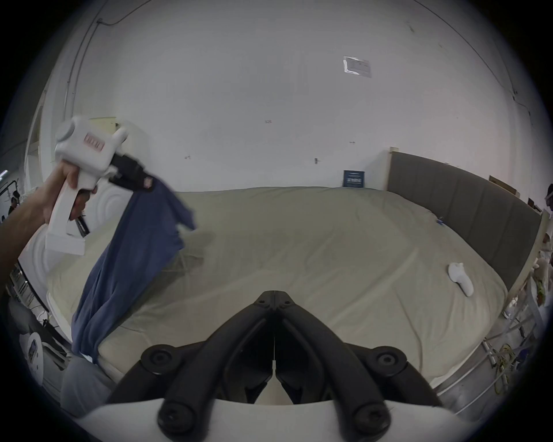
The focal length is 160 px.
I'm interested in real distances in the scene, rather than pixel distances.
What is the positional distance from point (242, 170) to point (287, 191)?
0.392 m

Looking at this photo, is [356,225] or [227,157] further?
[227,157]

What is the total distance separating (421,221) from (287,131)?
0.973 metres

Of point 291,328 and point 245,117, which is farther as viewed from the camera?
point 245,117

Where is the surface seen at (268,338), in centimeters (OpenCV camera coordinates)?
(-0.5, 6.9, 8.1)

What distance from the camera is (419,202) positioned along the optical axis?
704mm

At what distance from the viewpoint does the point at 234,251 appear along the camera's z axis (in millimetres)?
475

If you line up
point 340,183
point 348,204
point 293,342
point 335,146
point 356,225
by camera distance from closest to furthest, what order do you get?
point 293,342, point 356,225, point 348,204, point 335,146, point 340,183

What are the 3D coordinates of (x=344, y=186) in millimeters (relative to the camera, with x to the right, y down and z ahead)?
(523, -266, 1176)

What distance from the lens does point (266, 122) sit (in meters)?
0.994

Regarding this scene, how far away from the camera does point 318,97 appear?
89.6 cm

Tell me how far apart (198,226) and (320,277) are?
496mm

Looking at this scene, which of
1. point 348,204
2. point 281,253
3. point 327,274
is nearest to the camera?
point 327,274

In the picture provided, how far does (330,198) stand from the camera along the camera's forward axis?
86.5cm

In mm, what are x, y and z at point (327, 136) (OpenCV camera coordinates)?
(361, -599, 1023)

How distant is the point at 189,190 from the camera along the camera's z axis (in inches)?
47.72

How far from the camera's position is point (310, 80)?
842mm

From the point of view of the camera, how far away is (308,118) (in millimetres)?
974

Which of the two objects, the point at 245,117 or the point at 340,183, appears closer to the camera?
the point at 245,117

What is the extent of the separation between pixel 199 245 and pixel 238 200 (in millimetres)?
428

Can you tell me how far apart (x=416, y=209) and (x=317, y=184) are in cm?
70.9

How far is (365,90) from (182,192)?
1591 millimetres

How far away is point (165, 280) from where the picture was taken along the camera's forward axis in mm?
354
